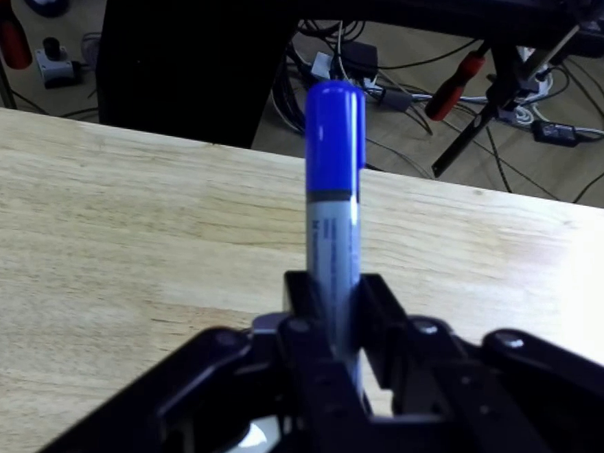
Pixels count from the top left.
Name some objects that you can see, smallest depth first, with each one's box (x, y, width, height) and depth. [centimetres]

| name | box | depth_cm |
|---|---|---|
| red screwdriver | [425, 42, 64, 79] | 59.9 |
| black power adapter | [340, 41, 38, 39] | 142.8 |
| black power adapter | [531, 120, 48, 28] | 153.0 |

